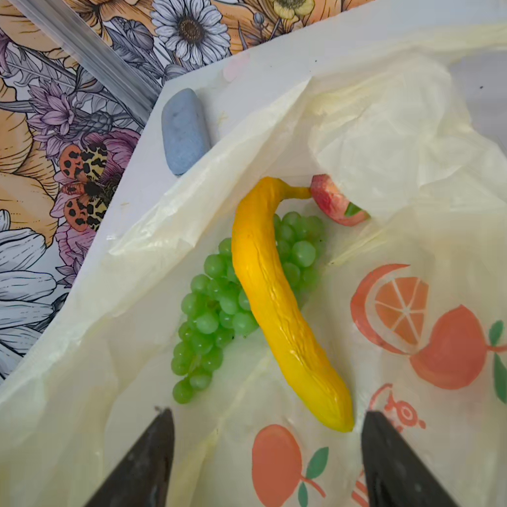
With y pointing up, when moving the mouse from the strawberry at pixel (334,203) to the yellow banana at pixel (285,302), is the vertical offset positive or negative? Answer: negative
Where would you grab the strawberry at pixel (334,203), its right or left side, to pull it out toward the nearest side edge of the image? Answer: right
